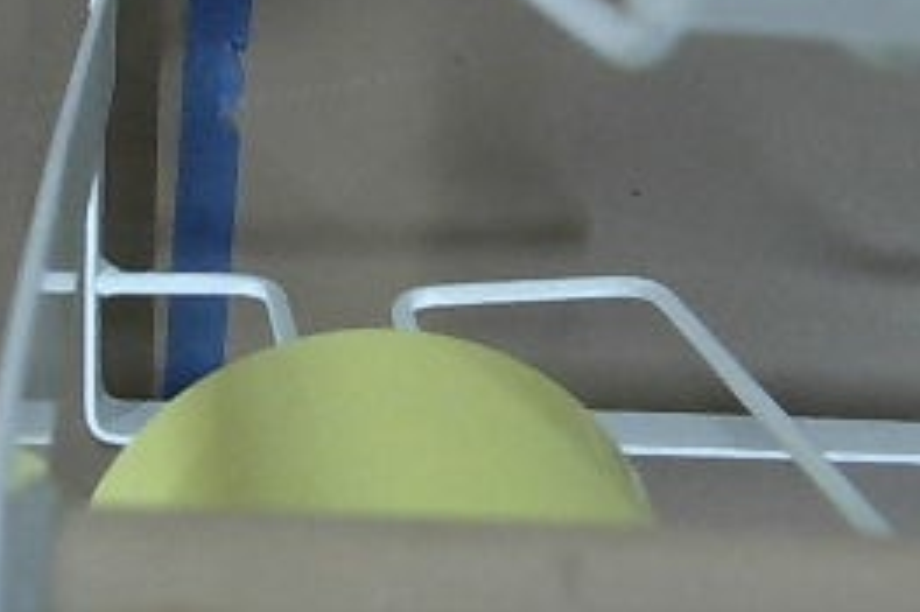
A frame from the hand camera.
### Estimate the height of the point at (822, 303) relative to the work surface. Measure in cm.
0.0 cm.

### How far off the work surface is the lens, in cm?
25.4 cm.

